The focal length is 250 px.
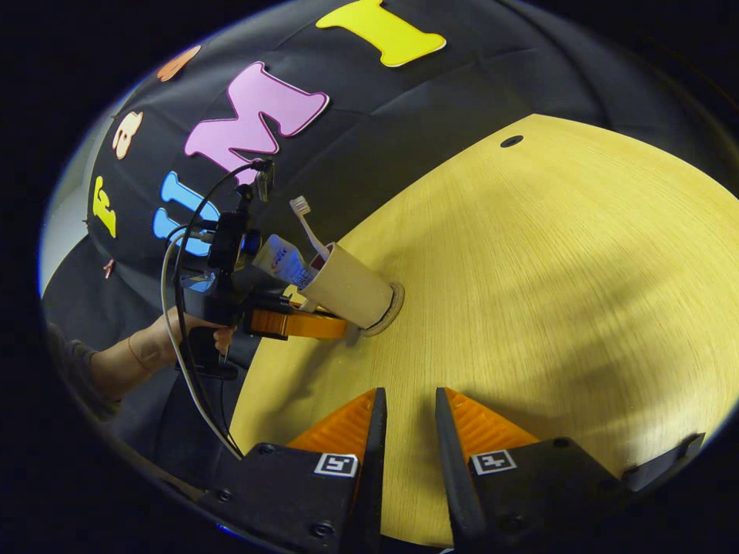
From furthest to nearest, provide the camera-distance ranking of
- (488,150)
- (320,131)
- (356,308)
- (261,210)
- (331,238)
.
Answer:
1. (331,238)
2. (261,210)
3. (320,131)
4. (488,150)
5. (356,308)

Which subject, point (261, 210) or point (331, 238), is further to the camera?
point (331, 238)

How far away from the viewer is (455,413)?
107mm

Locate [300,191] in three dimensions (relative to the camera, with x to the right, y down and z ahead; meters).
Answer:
(-0.194, -0.267, 0.628)

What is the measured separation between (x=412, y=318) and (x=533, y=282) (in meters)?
0.135

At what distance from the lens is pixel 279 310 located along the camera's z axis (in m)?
0.279

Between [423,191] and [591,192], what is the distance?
37.5cm

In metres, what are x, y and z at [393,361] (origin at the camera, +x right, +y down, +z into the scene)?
(0.023, 0.098, 0.240)

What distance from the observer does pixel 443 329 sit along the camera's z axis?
8.57 inches

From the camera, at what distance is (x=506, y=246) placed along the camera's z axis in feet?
0.719

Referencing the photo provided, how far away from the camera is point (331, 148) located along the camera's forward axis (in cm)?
53.1

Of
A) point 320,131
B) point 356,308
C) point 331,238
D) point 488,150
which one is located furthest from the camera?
point 331,238

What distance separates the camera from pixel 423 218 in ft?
1.348

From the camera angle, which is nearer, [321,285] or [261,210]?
[321,285]

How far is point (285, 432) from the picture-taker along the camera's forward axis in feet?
1.004

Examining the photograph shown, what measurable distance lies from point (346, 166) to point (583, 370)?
640mm

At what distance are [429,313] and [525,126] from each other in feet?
1.665

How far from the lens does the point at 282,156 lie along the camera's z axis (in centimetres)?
54.2

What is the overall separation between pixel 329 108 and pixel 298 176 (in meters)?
0.221

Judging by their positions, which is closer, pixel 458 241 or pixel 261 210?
pixel 458 241

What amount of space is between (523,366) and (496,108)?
61.4 cm

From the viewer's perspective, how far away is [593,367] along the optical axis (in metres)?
0.092

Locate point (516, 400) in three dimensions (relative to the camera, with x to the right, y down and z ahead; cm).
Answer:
(9.3, 9.1, 12.1)
